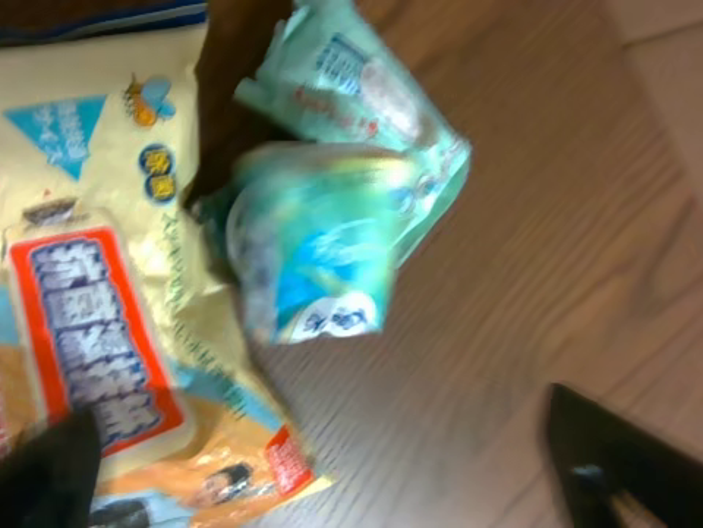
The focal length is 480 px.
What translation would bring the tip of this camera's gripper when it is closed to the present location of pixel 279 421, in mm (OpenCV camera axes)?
(-22, 31, 100)

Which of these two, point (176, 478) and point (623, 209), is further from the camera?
point (623, 209)

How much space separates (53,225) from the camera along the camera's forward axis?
155 mm

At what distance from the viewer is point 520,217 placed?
284 millimetres

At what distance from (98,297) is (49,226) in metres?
0.029

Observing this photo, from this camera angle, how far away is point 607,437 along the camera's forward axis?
0.078 m

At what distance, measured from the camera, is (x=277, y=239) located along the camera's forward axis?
17.1 cm

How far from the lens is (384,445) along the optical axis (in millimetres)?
264

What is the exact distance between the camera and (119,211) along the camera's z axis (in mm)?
157

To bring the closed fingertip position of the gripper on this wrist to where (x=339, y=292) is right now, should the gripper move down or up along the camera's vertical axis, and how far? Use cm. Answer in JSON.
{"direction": "up", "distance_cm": 2.4}

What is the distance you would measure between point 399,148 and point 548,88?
13.2 centimetres

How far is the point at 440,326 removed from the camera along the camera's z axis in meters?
0.270

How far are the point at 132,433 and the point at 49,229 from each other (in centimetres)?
7.8

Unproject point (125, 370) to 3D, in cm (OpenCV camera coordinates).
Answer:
(-8.3, 3.9, 16.7)

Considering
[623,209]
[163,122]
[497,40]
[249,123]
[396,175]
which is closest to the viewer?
[163,122]

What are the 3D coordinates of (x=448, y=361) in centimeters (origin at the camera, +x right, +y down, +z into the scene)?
(5.5, 5.5, 27.5)

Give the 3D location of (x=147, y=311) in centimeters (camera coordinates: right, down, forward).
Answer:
(-7.5, 1.7, 16.8)

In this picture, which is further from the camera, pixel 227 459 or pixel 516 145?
pixel 516 145

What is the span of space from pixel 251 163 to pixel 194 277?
50mm

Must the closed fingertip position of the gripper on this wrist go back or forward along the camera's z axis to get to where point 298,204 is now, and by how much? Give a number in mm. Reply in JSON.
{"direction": "forward", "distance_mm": 78}

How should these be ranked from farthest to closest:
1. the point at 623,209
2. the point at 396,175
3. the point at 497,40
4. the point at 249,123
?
the point at 623,209 → the point at 497,40 → the point at 249,123 → the point at 396,175

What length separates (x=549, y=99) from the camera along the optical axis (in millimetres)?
283

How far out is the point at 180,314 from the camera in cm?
17.6

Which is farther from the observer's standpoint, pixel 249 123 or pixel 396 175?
pixel 249 123

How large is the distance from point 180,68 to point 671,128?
0.317 metres

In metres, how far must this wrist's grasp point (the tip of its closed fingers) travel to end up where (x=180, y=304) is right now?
0.101

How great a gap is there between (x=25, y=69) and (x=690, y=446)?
473mm
